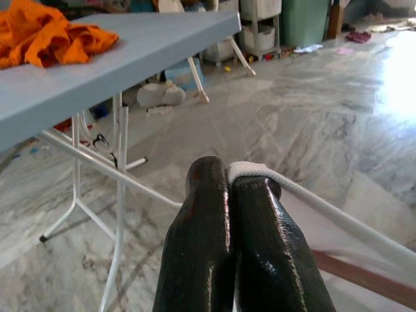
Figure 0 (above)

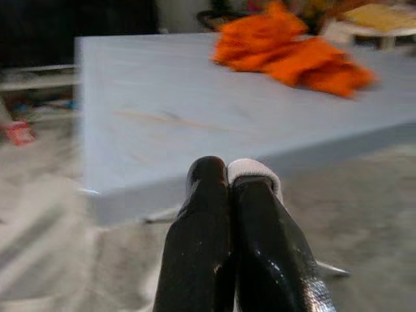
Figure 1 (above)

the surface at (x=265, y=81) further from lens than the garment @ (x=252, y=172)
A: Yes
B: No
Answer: A
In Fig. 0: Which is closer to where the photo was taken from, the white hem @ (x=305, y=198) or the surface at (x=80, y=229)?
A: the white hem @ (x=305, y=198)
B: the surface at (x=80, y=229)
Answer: A
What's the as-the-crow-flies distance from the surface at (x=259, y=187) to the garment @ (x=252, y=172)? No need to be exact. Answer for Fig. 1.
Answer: 0.01 m.
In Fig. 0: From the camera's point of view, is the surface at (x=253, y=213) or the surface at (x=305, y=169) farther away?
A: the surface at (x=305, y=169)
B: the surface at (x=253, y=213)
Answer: A
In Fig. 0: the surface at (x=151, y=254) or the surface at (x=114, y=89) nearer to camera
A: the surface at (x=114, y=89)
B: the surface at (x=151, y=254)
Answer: A
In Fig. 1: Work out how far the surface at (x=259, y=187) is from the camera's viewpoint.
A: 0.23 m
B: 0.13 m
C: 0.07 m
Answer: C
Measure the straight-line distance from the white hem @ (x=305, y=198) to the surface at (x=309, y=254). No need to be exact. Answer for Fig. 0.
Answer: 0.04 m.
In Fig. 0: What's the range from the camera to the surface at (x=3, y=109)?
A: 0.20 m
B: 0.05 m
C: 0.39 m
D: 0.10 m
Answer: C
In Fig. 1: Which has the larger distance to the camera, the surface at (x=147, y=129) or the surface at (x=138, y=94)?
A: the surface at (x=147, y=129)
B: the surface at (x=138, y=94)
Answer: B
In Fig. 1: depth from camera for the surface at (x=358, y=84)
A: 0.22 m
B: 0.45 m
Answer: B
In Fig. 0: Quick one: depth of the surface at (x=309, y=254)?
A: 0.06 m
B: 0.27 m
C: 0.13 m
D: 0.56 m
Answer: A
